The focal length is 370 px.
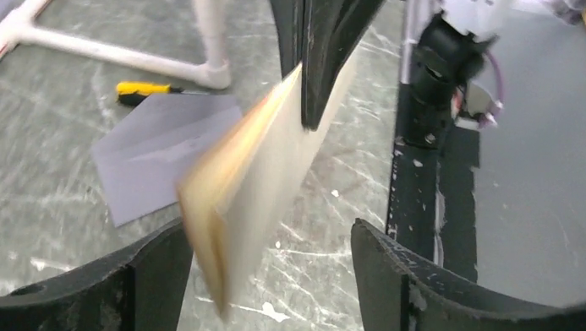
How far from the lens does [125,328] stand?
0.084 metres

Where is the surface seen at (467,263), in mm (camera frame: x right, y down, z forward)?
(221, 125, 461)

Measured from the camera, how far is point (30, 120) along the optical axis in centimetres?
54.0

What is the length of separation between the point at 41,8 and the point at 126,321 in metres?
0.760

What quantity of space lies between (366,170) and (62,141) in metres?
0.443

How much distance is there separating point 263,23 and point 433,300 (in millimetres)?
659

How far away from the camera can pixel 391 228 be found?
1.585 ft

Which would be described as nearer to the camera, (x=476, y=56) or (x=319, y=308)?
(x=319, y=308)

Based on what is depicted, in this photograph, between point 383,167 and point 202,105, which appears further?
point 202,105

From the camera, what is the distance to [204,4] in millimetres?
435

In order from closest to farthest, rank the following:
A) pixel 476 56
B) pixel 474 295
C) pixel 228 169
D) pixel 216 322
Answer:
1. pixel 474 295
2. pixel 228 169
3. pixel 216 322
4. pixel 476 56

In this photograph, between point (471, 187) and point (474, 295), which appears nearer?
point (474, 295)

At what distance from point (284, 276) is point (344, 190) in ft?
0.475

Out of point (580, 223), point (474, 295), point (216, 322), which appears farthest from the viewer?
point (580, 223)

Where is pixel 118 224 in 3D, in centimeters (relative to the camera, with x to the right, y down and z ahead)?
(-22.8, 7.7, 46.8)

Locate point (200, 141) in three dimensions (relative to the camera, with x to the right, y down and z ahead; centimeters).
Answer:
(-13.5, -3.5, 53.4)

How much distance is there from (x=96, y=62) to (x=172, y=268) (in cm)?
59.2

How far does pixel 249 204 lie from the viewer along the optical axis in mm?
115

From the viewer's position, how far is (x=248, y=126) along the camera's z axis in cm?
11.2

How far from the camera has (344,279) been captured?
0.449m

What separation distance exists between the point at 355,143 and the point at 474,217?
7.53 inches

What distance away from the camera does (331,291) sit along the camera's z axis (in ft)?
1.446

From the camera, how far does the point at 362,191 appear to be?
50.9cm
